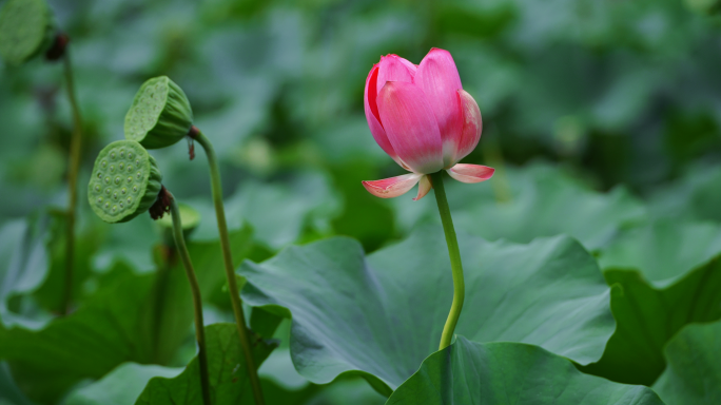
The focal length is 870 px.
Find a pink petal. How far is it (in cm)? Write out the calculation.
Pixel: (443, 96)
Opposite edges: (433, 49), (450, 165)
Apparent size = √((450 − 433)² + (165 − 49)²) = 117 px
Actual size ≈ 10.3 cm
Depth = focal length × actual size ÷ apparent size = 870 × 10.3 ÷ 117 = 76.6 cm
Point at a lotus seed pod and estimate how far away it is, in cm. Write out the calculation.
Pixel: (123, 181)
Opposite edges: (109, 222), (137, 142)
Apparent size = √((137 − 109)² + (222 − 142)²) = 85 px
Actual size ≈ 7.6 cm
Depth = focal length × actual size ÷ apparent size = 870 × 7.6 ÷ 85 = 77.8 cm
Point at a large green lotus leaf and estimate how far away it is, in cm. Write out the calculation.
Pixel: (420, 299)
Opposite edges: (249, 302), (609, 295)
Apparent size = √((609 − 249)² + (302 − 295)²) = 360 px
Actual size ≈ 40.4 cm
Depth = focal length × actual size ÷ apparent size = 870 × 40.4 ÷ 360 = 97.6 cm
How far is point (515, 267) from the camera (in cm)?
102.0
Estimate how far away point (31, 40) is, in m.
1.023
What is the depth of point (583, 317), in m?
0.902
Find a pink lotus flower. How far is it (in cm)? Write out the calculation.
Pixel: (422, 121)
Opposite edges: (407, 60), (429, 190)
Apparent size = √((429 − 407)² + (190 − 60)²) = 132 px
Actual size ≈ 11.6 cm
Depth = focal length × actual size ÷ apparent size = 870 × 11.6 ÷ 132 = 76.5 cm
